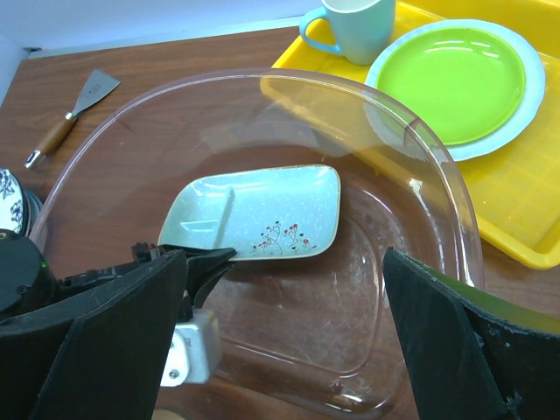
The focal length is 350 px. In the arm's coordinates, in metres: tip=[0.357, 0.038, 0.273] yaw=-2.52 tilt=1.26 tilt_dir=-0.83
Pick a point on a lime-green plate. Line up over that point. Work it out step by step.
Lime-green plate: at (459, 76)
Where the gripper would land: (364, 310)
Error right in the image ≈ 0.131 m
Error up in the image ≈ 0.246 m
Image right, in the arm's axes = (cos(yaw), sin(yaw)) = (cos(-2.52), sin(-2.52)) = (-0.813, -0.582)
Image up, in the arm's axes = (-sin(yaw), cos(yaw)) = (0.582, -0.813)
Move = error right × image right + error up × image up = 0.131 × (-0.813, -0.582) + 0.246 × (0.582, -0.813) = (0.037, -0.276) m
New position = tip + move = (0.357, 0.038) + (0.037, -0.276) = (0.394, -0.238) m
Length of the move = √(0.037² + (-0.276)²) = 0.278 m
Lined up before the move (within 0.02 m)? 0.278 ≥ 0.02, so no
